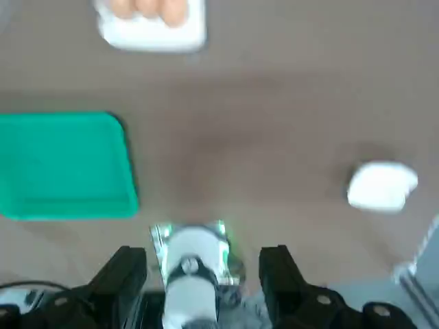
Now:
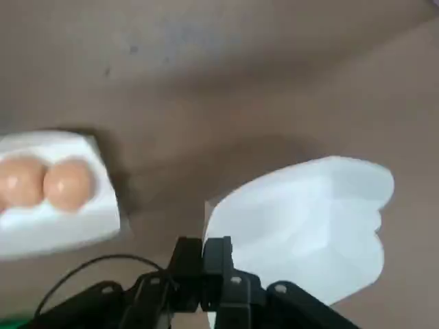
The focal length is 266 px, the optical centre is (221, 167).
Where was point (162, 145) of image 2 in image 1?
out of view
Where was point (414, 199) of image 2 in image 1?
[390, 87]
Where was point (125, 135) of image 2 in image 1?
out of view
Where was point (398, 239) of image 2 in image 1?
[372, 118]
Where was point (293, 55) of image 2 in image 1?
out of view
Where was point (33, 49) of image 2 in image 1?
out of view
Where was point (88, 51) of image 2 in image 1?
out of view
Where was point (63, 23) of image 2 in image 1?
out of view
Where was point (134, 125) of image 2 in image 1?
out of view
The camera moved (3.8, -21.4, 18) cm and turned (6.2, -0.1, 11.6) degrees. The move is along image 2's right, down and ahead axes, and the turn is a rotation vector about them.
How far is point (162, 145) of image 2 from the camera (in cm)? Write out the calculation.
Same point in image 1: out of view, so can't triangulate
Depth by eye ≈ 29.6 cm
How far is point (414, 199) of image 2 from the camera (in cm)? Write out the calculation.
Same point in image 1: (390, 87)
Lens distortion: small
With the camera's turn undone = (390, 87) rotated by (-6.2, 0.1, -11.6) degrees = (369, 86)
Disparity in y = 86 − 199 = -113 px
Pixels from centre = 86 − 167 = -81 px
Depth = (focal length × move down − pixels from centre × move ahead) ÷ disparity = (266 × (-21.4) − (-81) × 18) ÷ (-113) = (-5692.4 − (-1458)) ÷ (-113) = -4234.4 ÷ (-113) = 37.5 cm
